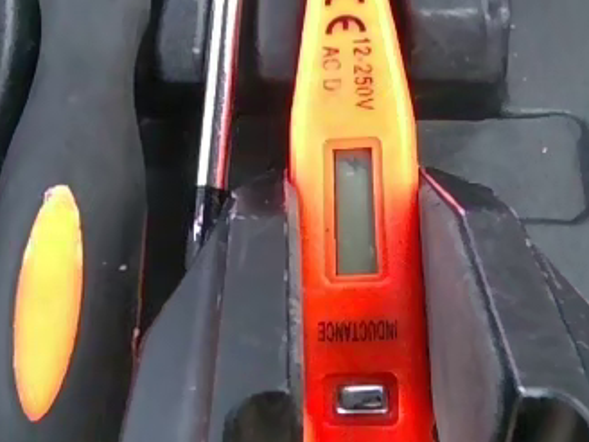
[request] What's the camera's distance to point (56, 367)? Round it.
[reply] Roughly 10 centimeters.
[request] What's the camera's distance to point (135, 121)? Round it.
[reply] Roughly 11 centimeters.
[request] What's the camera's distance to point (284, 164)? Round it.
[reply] Roughly 12 centimeters.
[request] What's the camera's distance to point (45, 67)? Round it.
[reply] Roughly 11 centimeters.
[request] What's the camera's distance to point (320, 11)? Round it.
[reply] Roughly 10 centimeters.
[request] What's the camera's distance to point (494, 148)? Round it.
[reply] Roughly 12 centimeters.
